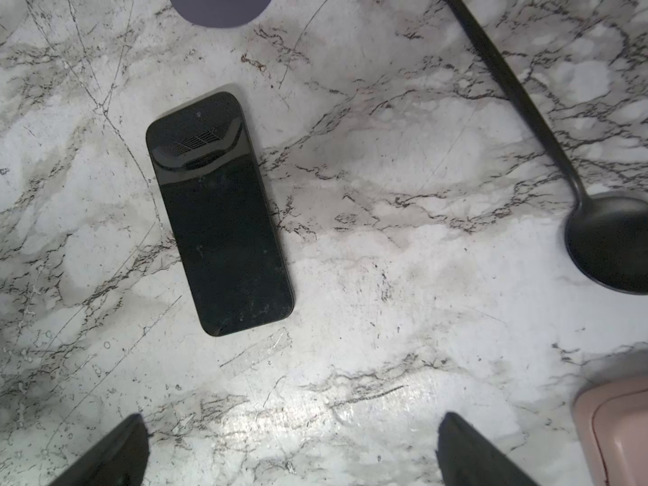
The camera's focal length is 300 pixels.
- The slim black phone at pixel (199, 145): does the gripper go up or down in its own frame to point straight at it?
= up
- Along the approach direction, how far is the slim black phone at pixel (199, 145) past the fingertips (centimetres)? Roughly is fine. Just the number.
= 15
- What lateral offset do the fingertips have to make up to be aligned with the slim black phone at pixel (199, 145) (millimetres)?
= left 58
